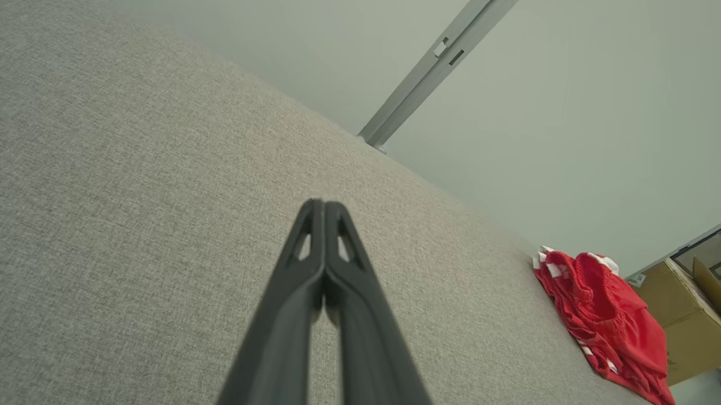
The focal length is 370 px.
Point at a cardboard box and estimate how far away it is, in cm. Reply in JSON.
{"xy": [709, 327], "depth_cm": 86.4}
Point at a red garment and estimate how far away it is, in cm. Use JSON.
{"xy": [606, 317], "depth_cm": 40.1}
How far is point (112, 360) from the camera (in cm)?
15.6
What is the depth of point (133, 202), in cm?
20.6
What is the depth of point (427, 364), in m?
0.25
